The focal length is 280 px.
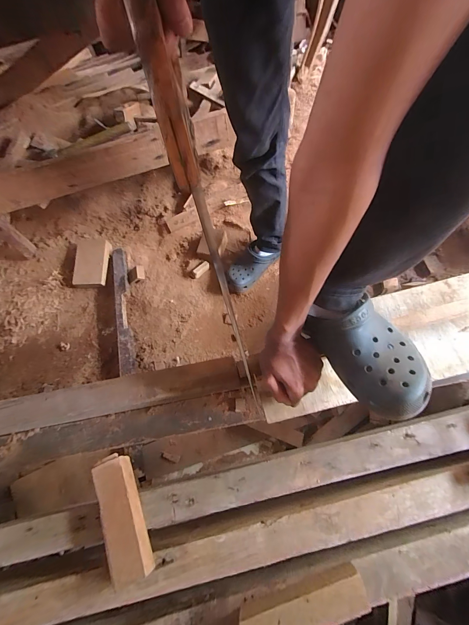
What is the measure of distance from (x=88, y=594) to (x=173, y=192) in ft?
4.190

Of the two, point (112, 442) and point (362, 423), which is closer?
point (112, 442)

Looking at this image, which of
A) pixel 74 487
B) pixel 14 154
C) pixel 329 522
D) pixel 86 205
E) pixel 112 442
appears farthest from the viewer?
pixel 86 205

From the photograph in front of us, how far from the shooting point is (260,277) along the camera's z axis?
1.057 meters

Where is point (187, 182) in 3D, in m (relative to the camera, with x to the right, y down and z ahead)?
(-0.043, -0.118, 0.257)

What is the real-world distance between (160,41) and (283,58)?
1.276ft

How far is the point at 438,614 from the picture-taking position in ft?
2.049

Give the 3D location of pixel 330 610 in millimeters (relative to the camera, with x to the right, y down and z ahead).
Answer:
(121, 375, 357)

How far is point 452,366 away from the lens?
0.489 m

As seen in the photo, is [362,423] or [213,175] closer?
[362,423]

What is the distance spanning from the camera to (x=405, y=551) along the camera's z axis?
40.3 cm

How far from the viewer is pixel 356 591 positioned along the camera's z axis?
0.361 meters

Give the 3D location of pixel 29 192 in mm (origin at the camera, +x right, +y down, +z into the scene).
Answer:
(-659, -387, 912)

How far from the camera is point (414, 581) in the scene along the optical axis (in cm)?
39.2

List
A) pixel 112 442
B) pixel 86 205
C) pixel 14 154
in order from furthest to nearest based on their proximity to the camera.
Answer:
pixel 86 205 > pixel 14 154 > pixel 112 442

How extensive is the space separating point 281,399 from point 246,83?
0.573 metres

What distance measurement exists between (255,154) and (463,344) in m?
0.574

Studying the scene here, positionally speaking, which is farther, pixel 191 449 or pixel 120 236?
pixel 120 236

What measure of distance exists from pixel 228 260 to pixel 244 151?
502 millimetres

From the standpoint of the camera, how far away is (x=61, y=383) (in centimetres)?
94.5

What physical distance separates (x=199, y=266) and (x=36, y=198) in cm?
56.8

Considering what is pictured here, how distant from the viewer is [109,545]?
40.0cm

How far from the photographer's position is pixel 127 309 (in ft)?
3.452
